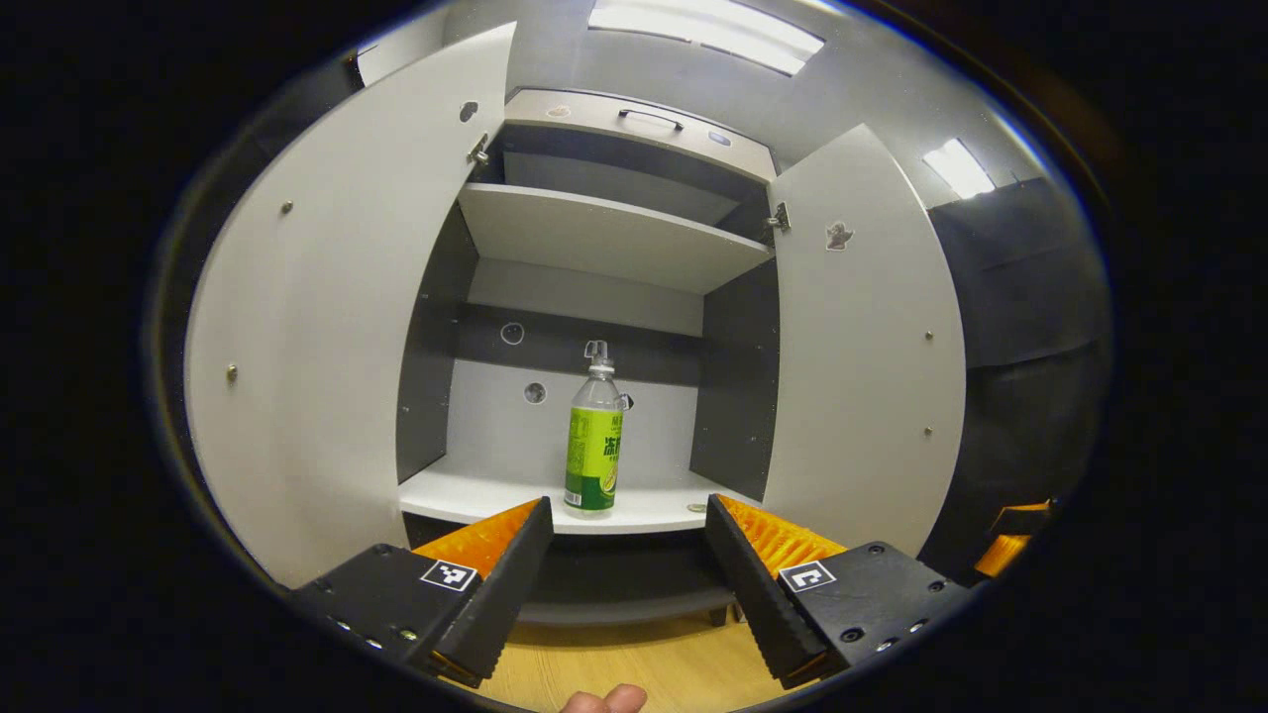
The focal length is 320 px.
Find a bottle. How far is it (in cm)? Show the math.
Location: (600, 404)
Endpoints: (570, 424), (621, 433)
Size in pixels = sqrt((621 - 570)**2 + (433 - 424)**2) = 52 px
Real size ~ 5.8 cm
Distance = focal length * real size / size in pixels = 320 * 5.8 / 52 = 35.7 cm
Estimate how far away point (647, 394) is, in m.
0.611
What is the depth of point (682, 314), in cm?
64.3
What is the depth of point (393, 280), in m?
0.209
